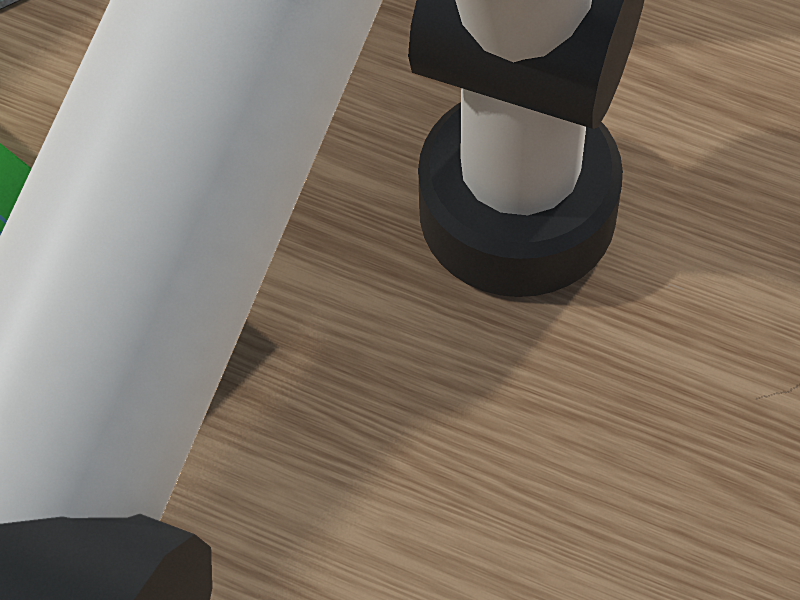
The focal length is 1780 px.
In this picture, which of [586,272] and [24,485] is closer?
[24,485]

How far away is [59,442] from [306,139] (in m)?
0.064

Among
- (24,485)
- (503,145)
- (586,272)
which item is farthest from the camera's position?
(586,272)

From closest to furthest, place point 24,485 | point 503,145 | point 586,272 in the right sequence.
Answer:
point 24,485, point 503,145, point 586,272

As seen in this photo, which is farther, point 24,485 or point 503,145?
point 503,145

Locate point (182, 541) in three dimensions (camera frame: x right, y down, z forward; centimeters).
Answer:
(-3.3, 3.6, 26.6)

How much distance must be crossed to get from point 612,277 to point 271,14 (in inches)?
14.51

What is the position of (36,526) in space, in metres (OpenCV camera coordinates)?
(-0.053, 0.033, 0.260)

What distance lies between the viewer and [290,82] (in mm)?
283

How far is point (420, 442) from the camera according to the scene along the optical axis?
1.988 feet

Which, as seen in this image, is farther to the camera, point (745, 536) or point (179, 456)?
point (745, 536)

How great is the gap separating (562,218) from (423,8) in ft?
0.362

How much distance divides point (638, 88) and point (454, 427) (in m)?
0.157

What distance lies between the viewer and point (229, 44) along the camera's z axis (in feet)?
0.913

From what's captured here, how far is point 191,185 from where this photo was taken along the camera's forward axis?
0.899 feet

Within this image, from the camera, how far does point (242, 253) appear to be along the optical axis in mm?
280

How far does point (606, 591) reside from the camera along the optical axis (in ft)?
1.900

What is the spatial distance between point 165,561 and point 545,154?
338 millimetres

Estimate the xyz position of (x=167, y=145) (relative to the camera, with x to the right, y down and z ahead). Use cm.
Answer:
(-3.6, -2.4, 27.4)

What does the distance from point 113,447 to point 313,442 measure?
34.1 centimetres

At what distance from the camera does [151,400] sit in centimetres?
27.1

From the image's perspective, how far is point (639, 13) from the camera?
557 millimetres

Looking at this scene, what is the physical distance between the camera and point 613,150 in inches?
24.45
